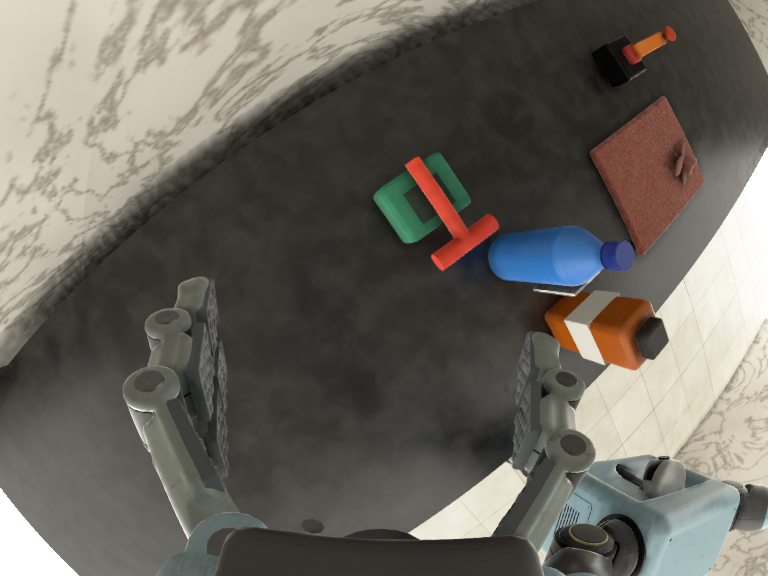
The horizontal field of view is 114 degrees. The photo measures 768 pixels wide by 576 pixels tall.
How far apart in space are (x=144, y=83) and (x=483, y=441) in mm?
722

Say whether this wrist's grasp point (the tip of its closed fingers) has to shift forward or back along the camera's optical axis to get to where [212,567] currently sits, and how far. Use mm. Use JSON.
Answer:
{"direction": "back", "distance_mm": 103}

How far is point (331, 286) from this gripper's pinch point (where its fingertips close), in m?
0.43

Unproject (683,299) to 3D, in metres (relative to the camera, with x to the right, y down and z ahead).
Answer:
(1.811, 0.070, 1.849)

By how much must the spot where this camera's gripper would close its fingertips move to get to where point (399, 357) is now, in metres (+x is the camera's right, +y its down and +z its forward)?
(0.028, 0.087, 0.448)

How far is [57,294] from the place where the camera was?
575mm

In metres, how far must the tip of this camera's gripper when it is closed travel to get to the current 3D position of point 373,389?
0.47

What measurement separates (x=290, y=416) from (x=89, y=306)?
1.230ft

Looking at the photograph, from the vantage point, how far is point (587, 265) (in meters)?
0.40

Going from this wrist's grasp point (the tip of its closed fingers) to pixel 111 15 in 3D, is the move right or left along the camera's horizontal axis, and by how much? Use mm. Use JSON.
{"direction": "left", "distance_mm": 212}

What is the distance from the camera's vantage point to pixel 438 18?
0.63m

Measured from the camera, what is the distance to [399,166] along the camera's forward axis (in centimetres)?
57.3

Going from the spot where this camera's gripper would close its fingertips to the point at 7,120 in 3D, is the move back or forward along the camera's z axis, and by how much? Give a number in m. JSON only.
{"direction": "forward", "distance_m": 0.049}

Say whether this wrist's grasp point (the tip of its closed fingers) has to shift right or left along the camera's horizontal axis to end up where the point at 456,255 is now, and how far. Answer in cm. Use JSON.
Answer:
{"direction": "right", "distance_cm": 9.9}

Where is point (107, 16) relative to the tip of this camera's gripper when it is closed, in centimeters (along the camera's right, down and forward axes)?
(-21.4, -23.5, 5.1)

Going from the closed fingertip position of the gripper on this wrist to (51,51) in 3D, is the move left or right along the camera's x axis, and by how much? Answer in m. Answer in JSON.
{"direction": "left", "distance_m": 0.253}

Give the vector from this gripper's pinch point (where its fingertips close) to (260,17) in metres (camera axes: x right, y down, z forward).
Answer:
(-0.133, -0.321, 0.196)

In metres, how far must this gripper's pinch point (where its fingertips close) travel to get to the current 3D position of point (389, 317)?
0.44

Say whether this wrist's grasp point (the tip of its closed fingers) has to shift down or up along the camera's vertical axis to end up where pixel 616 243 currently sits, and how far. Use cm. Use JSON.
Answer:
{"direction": "up", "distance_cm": 6.7}

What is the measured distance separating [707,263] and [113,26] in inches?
112.79
